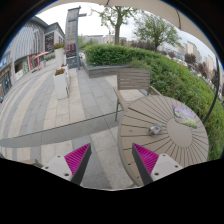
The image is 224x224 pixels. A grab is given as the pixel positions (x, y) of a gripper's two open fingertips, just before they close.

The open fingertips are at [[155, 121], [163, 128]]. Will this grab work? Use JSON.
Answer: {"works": false, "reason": "slips"}

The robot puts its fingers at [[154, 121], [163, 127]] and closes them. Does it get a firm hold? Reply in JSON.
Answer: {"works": false, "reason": "slips"}

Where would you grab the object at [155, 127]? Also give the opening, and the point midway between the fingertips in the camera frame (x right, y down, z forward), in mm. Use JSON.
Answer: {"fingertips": [[151, 125], [160, 133]], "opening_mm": 78, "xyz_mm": [253, 100, 454]}

